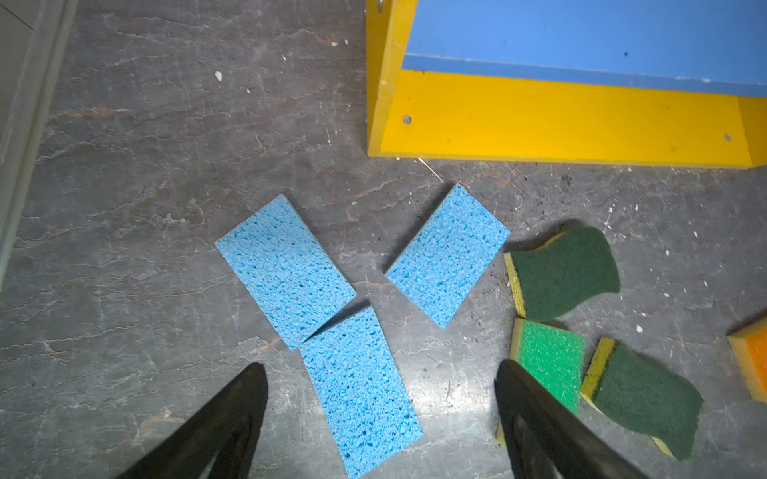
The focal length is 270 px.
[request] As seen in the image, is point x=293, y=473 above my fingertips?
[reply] nope
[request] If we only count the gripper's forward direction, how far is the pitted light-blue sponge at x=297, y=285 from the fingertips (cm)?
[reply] 14.2 cm
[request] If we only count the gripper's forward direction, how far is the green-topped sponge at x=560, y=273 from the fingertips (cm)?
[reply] 16.5 cm
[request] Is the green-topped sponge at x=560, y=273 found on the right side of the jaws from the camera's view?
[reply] yep
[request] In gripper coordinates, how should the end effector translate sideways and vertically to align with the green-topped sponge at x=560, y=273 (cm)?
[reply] right by 18.4 cm, down by 7.5 cm
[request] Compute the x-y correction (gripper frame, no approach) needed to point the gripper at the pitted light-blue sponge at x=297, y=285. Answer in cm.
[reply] left by 8.1 cm, down by 7.0 cm
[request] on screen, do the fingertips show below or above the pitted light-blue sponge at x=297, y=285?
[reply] below
